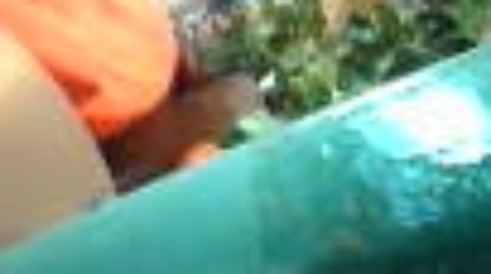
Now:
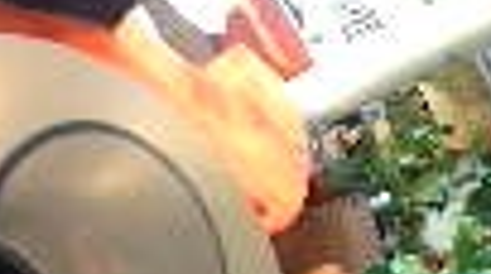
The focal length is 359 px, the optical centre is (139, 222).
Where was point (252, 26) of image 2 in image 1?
out of view
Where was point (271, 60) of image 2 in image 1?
out of view
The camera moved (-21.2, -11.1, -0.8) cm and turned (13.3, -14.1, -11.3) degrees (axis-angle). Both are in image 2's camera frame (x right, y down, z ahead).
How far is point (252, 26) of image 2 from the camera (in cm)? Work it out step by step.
Match in image 1: out of view, so can't triangulate
Estimated depth ≈ 294.1 cm
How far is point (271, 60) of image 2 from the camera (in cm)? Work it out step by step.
Match in image 1: out of view, so can't triangulate
Estimated depth ≈ 307.4 cm
